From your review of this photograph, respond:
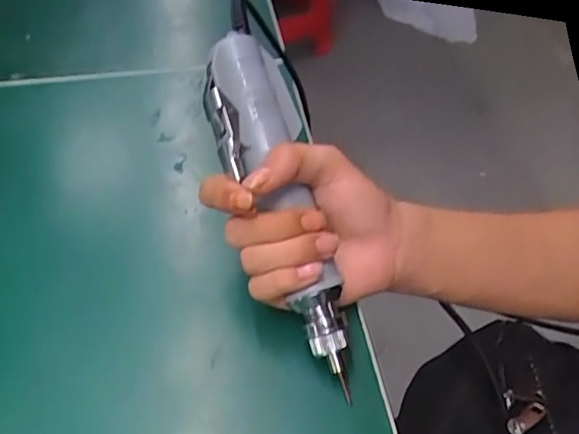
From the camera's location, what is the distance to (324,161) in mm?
311

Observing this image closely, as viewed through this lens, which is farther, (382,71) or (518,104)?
(518,104)

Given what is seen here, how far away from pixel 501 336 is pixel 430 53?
908mm

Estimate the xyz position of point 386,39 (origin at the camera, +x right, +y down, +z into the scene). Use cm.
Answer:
(19.1, -35.1, 111.6)

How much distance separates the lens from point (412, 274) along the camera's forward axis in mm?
345

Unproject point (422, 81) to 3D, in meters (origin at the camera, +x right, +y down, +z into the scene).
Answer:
(0.288, -0.294, 1.231)

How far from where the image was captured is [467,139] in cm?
137.6

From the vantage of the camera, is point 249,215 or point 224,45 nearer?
point 249,215

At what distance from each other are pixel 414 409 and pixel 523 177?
1.191 metres

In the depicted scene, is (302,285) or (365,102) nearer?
(302,285)

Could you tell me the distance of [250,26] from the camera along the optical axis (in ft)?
1.160

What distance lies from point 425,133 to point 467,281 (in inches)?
37.49

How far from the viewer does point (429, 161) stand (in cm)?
131.0

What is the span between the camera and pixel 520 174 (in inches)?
58.23

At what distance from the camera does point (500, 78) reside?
1424mm

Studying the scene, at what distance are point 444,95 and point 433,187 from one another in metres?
0.213

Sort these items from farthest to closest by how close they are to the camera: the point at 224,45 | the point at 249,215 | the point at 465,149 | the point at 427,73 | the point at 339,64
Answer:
the point at 465,149
the point at 427,73
the point at 339,64
the point at 224,45
the point at 249,215

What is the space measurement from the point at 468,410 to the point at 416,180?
3.015 ft

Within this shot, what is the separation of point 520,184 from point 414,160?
38.4 centimetres

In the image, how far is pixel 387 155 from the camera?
121.5 centimetres

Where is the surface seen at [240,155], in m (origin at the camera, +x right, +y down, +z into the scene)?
(-0.027, -0.034, 0.313)

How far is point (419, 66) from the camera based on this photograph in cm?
121.1

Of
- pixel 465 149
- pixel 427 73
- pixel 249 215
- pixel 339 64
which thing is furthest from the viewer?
pixel 465 149
